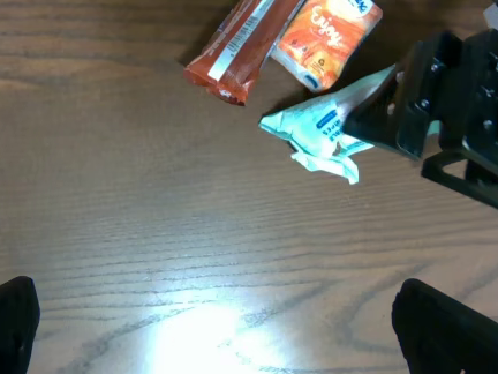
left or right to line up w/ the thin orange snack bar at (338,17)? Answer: Right, I think.
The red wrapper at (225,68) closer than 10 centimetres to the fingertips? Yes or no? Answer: no
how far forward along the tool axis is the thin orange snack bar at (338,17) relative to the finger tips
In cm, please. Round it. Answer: The thin orange snack bar at (338,17): 21 centimetres.
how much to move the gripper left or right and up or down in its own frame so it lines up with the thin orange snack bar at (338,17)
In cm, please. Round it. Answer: Go 9 centimetres right and 5 centimetres up.
